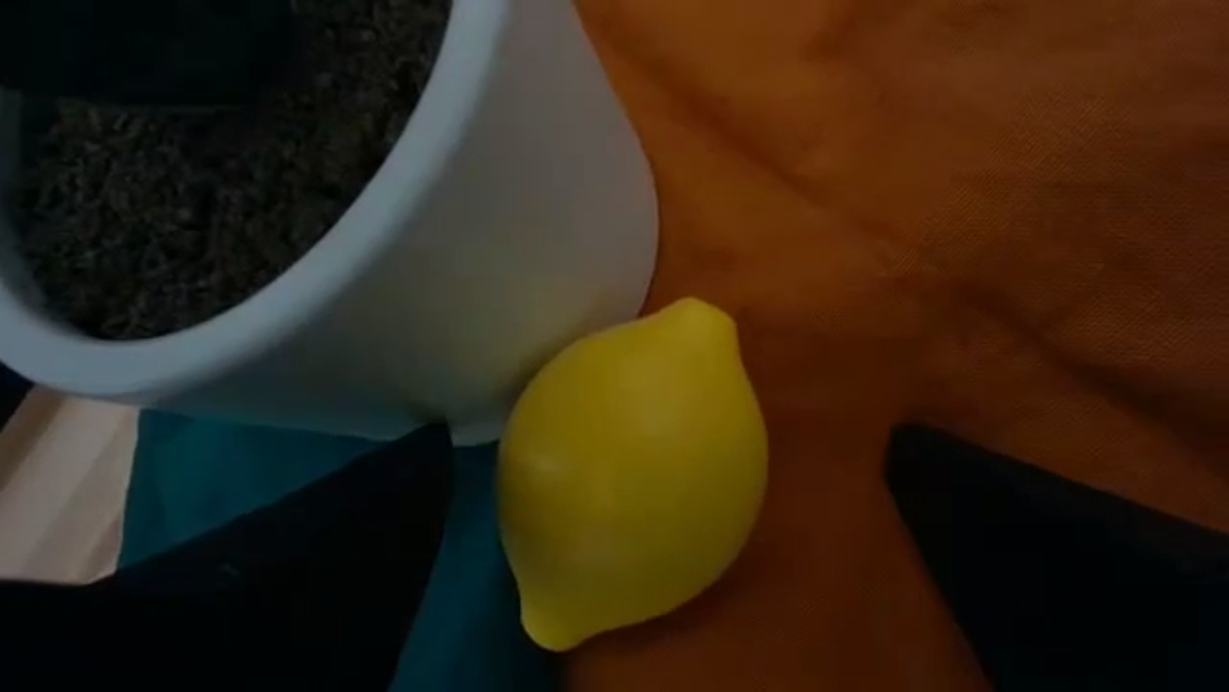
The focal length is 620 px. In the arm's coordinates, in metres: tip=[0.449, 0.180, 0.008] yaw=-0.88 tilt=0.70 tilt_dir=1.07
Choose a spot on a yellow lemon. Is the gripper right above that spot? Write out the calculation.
Yellow lemon: at (634, 471)
Where the gripper would land: (676, 460)
Gap right in the picture ~ -0.002 m
Gap up in the picture ~ -0.004 m
Picture right, in the arm's axes = (cos(yaw), sin(yaw)) = (cos(-0.88), sin(-0.88)) = (0.637, -0.771)
Picture up, in the arm's axes = (-sin(yaw), cos(yaw)) = (0.771, 0.637)
Move = gap right * picture right + gap up * picture up = -0.002 * (0.637, -0.771) + (-0.004) * (0.771, 0.637) = (-0.004, -0.001) m
Goal = tip + move = (0.449, 0.180) + (-0.004, -0.001) = (0.445, 0.179) m
Distance to move = sqrt((-0.004)**2 + (-0.001)**2) = 0.004 m
Lined up (within 0.02 m)? 0.004 < 0.02, so yes
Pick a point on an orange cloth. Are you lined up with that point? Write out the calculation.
Orange cloth: at (922, 193)
Where the gripper would land: (676, 460)
Gap right in the picture ~ 0.046 m
Gap up in the picture ~ 0.044 m
Picture right, in the arm's axes = (cos(yaw), sin(yaw)) = (cos(-0.88), sin(-0.88)) = (0.637, -0.771)
Picture up, in the arm's axes = (-sin(yaw), cos(yaw)) = (0.771, 0.637)
Move = gap right * picture right + gap up * picture up = 0.046 * (0.637, -0.771) + 0.044 * (0.771, 0.637) = (0.063, -0.007) m
Goal = tip + move = (0.449, 0.180) + (0.063, -0.007) = (0.512, 0.173) m
Distance to move = sqrt(0.063**2 + (-0.007)**2) = 0.063 m
Lined up (within 0.02 m)? 0.063 >= 0.02, so no
